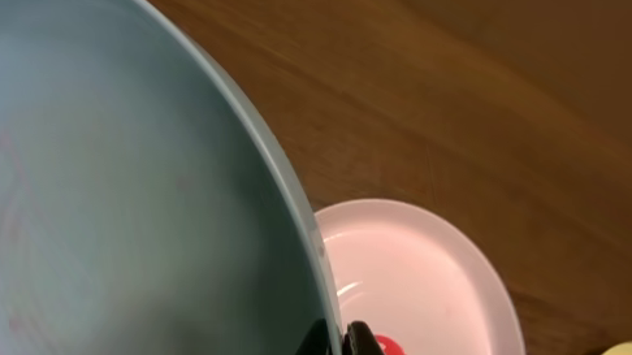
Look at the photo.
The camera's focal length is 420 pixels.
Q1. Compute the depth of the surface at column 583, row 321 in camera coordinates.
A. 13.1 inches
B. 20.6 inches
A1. A

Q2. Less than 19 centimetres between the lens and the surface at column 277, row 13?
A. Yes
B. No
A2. B

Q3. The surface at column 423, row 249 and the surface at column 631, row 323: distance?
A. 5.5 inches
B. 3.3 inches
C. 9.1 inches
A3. C

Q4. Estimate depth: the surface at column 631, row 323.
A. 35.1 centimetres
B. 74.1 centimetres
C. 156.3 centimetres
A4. A

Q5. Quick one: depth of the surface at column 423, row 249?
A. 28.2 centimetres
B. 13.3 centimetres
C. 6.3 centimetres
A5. A

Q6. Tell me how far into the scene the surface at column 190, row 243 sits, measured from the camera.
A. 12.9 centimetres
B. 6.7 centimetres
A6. A

